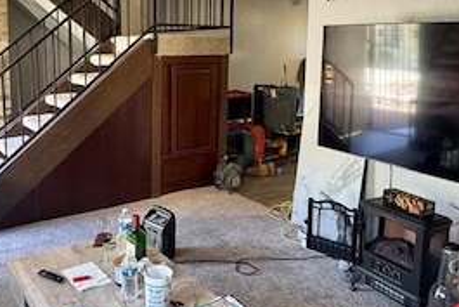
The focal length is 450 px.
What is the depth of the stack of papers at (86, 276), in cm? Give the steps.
Edge pixels: (61, 271), (111, 282)
Real span: about 23.3 cm
Apparent span = sqrt((111 - 61)^2 + (282 - 271)^2) = 51 px
Distance = focal length * real span / apparent span = 450 * 23.3 / 51 = 205.6 cm
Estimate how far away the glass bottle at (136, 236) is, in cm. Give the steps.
Edge pixels: (137, 213), (136, 260)
Real span: about 21.6 cm
Apparent span = sqrt((137 - 136)^2 + (260 - 213)^2) = 47 px
Distance = focal length * real span / apparent span = 450 * 21.6 / 47 = 206.8 cm
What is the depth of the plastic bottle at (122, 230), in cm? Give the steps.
Edge pixels: (126, 207), (117, 253)
Real span: about 23.3 cm
Apparent span = sqrt((126 - 117)^2 + (253 - 207)^2) = 47 px
Distance = focal length * real span / apparent span = 450 * 23.3 / 47 = 223.1 cm
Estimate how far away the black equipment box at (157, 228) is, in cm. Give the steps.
Edge pixels: (162, 206), (162, 255)
Real span: about 31.7 cm
Apparent span = 255 - 206 = 49 px
Distance = focal length * real span / apparent span = 450 * 31.7 / 49 = 291.1 cm
